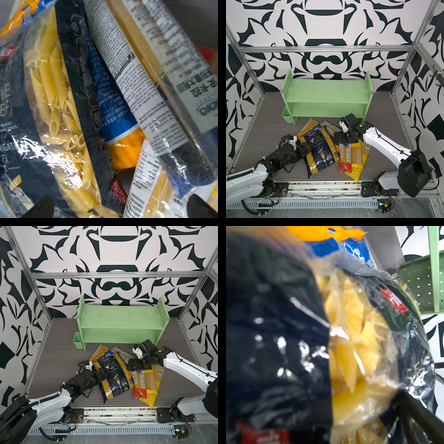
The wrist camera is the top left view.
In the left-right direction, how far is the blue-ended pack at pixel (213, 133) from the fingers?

7.4 cm right.

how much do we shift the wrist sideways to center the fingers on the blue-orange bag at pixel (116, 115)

0.5 cm left.

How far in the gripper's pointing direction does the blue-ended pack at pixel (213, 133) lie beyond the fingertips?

About 3.3 cm.

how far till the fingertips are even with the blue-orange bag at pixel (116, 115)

About 8.7 cm.

